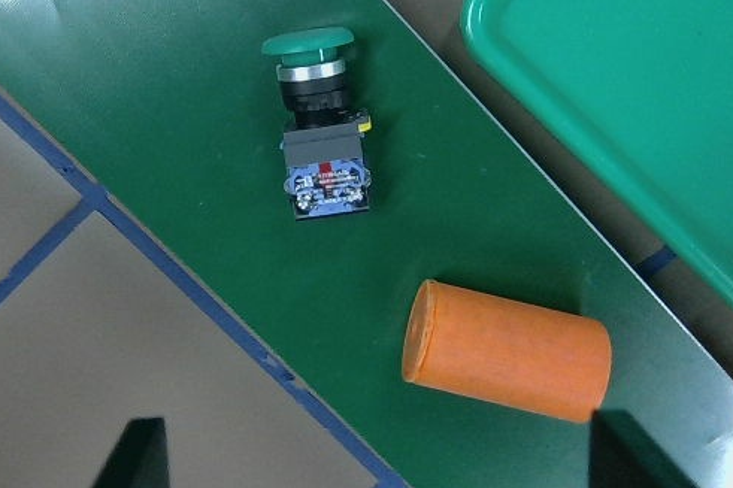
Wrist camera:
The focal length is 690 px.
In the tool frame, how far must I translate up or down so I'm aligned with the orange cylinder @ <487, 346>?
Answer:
0.030m down
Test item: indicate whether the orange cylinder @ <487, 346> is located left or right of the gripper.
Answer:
right
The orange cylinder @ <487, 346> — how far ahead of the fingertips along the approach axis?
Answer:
0.138m
